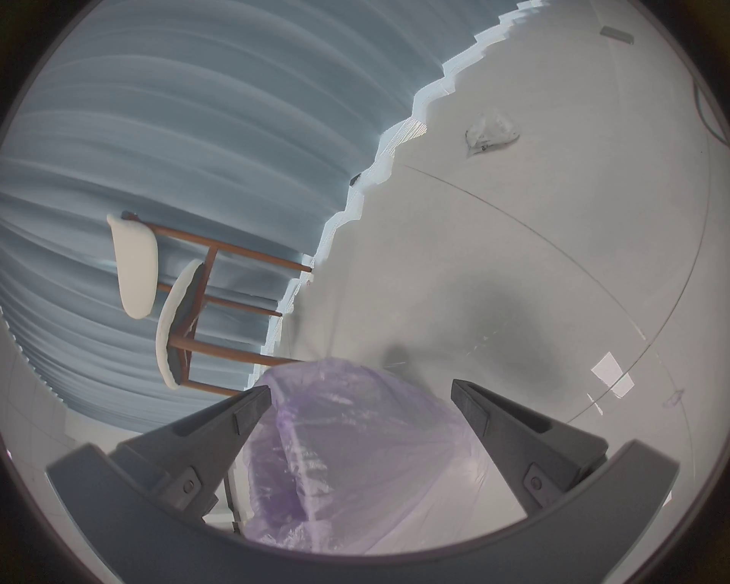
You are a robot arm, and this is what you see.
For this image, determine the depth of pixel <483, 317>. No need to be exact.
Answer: 0.27 m
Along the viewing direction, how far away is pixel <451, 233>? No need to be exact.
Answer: 0.34 m
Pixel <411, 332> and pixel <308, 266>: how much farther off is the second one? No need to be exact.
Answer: 0.45 m
